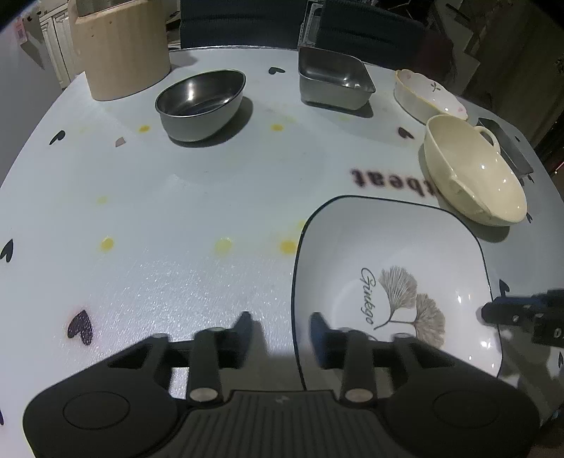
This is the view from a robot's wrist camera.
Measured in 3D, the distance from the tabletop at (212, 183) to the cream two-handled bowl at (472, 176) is 37.0 cm.
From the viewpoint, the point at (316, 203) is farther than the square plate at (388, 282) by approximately 3.5 cm.
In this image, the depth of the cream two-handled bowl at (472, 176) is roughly 31.1 cm.
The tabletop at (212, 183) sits 24.3 cm from the camera.
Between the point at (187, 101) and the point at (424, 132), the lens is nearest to the point at (187, 101).
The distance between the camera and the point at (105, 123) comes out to 26.8 cm.
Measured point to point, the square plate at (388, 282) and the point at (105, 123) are 39.6 cm apart.
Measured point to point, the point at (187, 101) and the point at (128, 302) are 23.9 cm apart.
